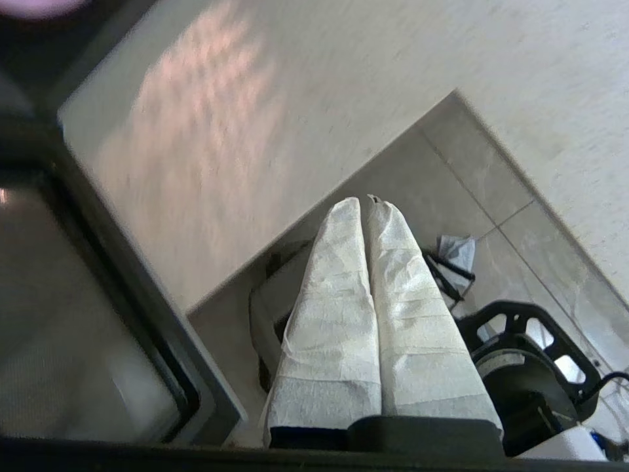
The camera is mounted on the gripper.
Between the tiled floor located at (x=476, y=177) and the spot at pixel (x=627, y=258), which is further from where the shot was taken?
tiled floor located at (x=476, y=177)

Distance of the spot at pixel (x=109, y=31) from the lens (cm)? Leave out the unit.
40

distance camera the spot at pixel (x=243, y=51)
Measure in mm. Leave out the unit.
411

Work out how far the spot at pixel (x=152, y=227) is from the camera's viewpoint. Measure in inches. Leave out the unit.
18

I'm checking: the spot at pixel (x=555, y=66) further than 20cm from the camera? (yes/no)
yes

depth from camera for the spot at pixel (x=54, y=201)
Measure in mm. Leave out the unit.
442

